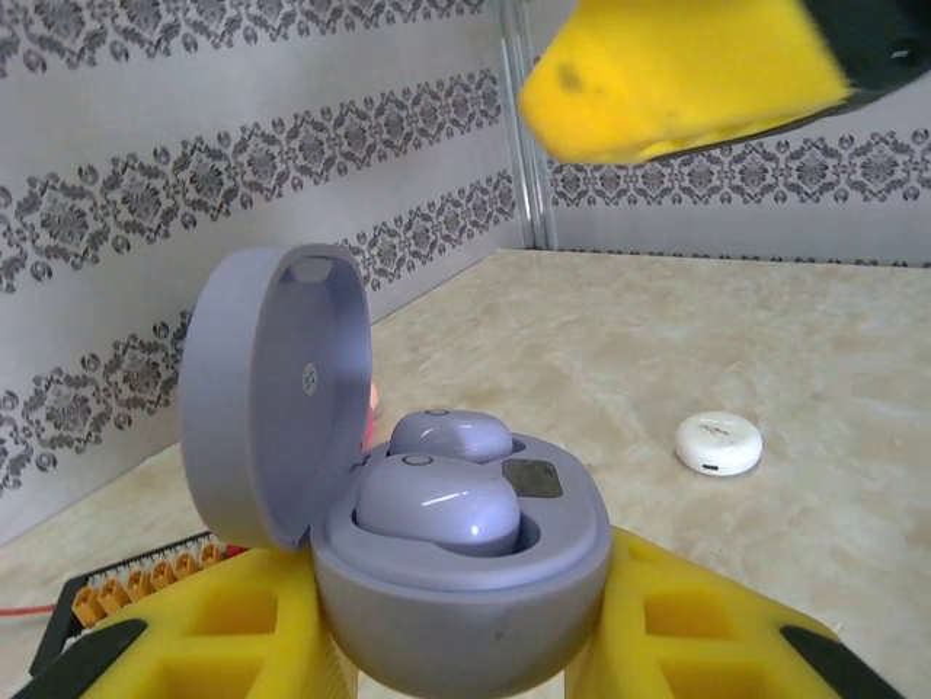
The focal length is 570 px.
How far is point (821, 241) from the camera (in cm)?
64.2
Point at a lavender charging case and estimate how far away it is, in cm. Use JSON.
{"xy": [438, 622], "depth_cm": 5.9}
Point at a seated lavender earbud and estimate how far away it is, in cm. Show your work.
Pixel: (467, 436)
Opposite edges: (394, 428), (512, 440)
Span in the image = sqrt((512 - 394)**2 + (440 - 428)**2) = 119 px
True span ~ 2.0 cm
Depth = focal length * true span / span in the image = 570 * 2.0 / 119 = 9.6 cm
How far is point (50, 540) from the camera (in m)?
0.415
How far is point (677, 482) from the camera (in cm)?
34.2
